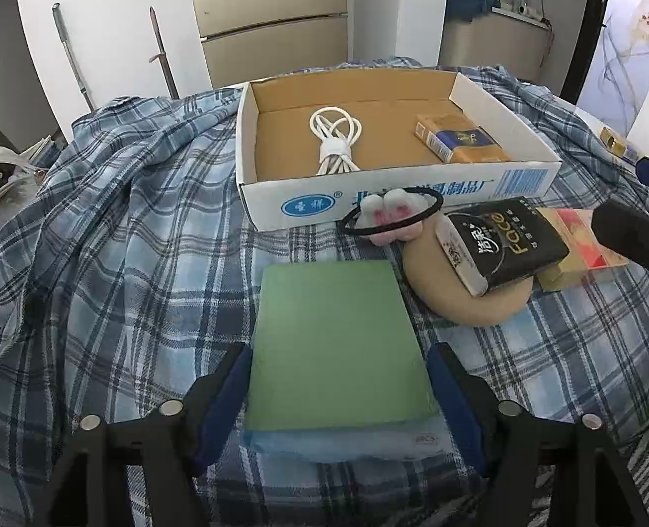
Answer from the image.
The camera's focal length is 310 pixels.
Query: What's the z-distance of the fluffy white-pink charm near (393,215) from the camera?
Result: Estimated at 15.3 centimetres.
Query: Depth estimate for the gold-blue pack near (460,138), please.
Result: About 22.5 centimetres from the camera.
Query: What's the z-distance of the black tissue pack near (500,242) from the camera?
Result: 13.4 centimetres.
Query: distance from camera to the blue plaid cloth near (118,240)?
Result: Depth: 20.0 centimetres.
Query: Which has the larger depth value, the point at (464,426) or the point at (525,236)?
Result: The point at (525,236) is farther.
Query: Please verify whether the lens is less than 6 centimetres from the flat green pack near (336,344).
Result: No
